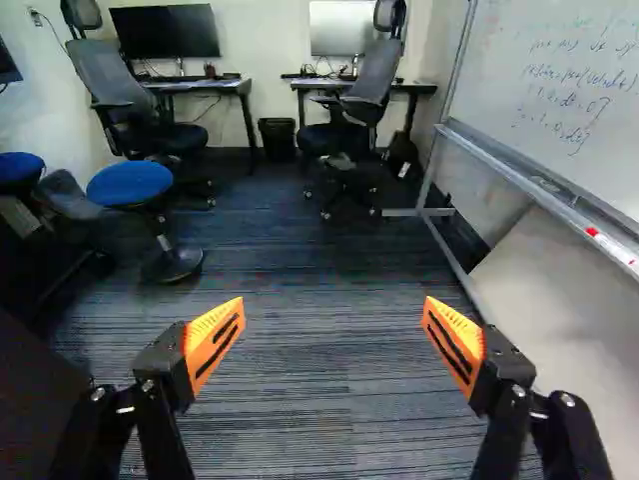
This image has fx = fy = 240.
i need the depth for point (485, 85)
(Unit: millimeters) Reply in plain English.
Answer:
Somewhere near 1003 millimetres.
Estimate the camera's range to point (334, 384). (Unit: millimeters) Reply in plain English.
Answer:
925 millimetres, roughly.
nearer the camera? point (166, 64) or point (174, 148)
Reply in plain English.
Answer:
Should be point (174, 148).
